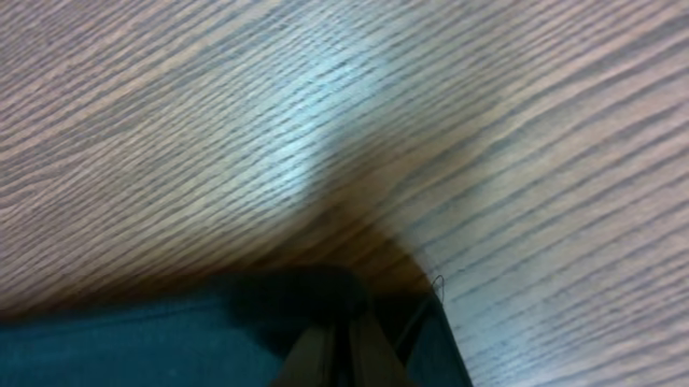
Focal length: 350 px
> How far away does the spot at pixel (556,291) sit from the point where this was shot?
160 millimetres
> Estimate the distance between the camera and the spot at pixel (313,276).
167 millimetres
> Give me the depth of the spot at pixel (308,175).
161 millimetres
